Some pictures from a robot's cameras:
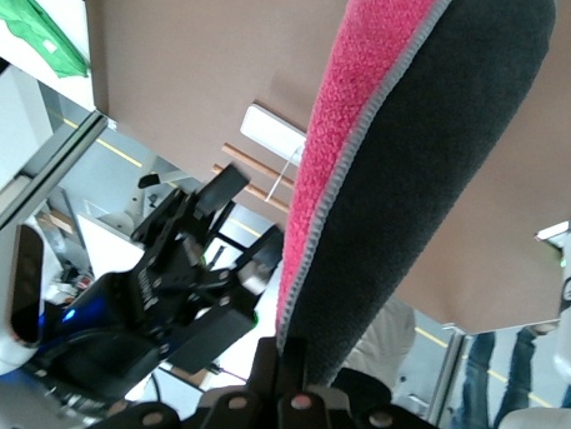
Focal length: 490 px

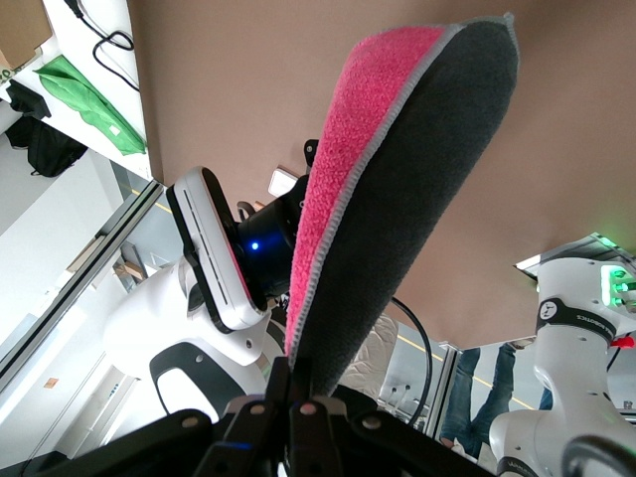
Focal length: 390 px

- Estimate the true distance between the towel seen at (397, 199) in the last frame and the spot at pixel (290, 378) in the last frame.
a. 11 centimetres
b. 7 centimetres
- a.
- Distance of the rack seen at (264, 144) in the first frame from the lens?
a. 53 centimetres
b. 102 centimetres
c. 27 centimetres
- b.
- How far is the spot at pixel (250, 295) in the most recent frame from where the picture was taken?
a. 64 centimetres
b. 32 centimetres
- b.
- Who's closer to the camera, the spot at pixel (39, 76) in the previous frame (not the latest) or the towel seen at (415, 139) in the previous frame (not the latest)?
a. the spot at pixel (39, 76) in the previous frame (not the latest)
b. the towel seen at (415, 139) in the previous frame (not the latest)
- b.
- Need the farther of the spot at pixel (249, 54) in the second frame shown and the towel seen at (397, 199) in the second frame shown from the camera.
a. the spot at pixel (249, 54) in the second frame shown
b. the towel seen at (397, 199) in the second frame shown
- a.
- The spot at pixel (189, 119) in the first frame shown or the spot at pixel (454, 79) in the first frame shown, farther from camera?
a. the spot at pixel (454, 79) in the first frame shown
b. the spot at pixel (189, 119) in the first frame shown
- b.
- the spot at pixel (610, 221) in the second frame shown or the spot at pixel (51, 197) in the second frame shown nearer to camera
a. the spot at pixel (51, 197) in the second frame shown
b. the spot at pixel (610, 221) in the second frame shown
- b.
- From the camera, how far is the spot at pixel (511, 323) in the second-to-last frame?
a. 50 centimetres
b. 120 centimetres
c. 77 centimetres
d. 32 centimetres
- b.
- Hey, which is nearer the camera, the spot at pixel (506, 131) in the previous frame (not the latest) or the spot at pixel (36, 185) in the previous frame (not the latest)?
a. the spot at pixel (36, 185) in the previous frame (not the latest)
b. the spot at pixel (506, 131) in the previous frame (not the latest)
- b.
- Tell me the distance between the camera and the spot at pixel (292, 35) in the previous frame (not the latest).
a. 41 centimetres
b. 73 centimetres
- b.
